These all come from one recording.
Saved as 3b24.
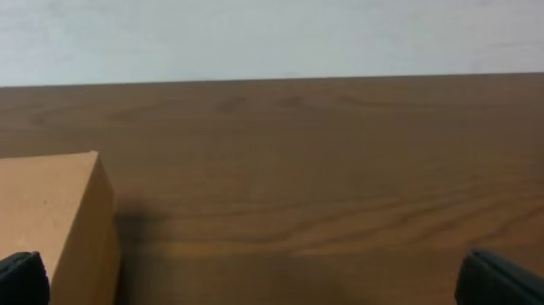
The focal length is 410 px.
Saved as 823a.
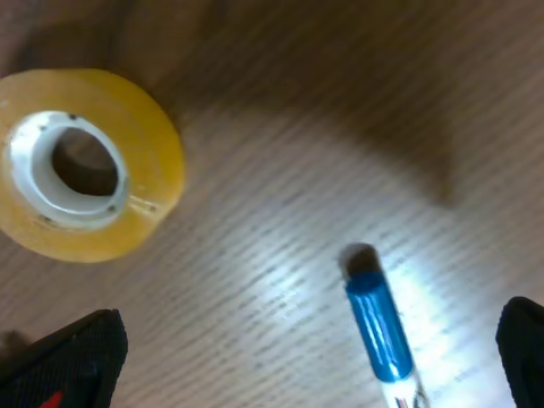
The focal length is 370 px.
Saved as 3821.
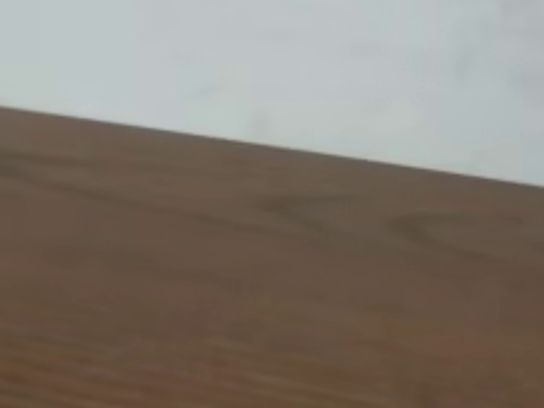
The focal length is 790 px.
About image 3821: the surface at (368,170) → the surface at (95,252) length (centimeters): 23.9
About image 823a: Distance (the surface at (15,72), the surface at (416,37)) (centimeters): 11.7
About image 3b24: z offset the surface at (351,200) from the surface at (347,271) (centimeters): 6.9
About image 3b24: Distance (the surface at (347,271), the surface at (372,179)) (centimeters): 12.6
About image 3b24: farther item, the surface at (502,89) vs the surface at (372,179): surface at (502,89)
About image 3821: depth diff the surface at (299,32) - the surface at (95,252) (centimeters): 12.7
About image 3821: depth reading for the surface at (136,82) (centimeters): 62.9
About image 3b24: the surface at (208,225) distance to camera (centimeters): 35.6
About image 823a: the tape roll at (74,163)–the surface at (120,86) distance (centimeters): 3.4
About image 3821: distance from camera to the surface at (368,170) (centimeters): 61.6
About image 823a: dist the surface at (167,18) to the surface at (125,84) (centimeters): 2.2
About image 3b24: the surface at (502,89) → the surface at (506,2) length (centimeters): 12.6
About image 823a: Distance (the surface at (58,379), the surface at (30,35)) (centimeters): 9.4
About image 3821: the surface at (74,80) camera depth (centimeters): 63.5
